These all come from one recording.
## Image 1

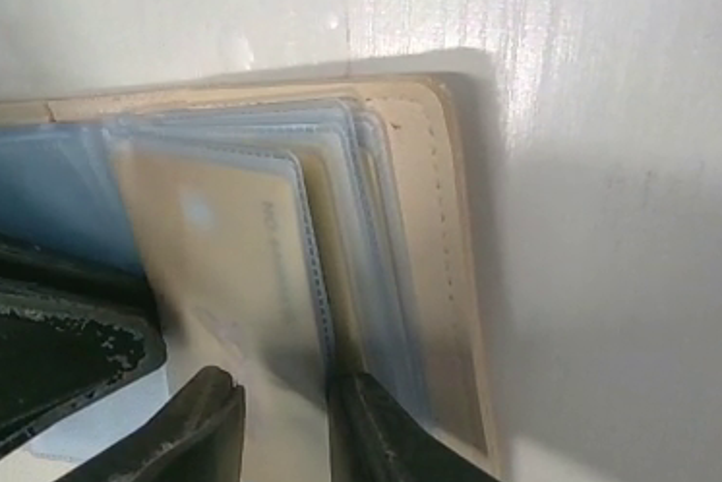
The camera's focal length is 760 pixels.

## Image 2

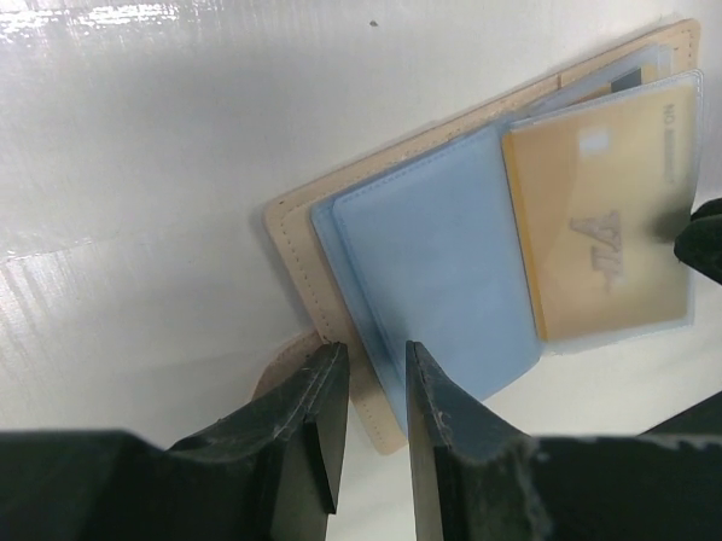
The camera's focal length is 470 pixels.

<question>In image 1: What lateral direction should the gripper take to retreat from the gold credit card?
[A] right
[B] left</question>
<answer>[A] right</answer>
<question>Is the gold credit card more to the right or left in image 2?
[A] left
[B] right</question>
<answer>[B] right</answer>
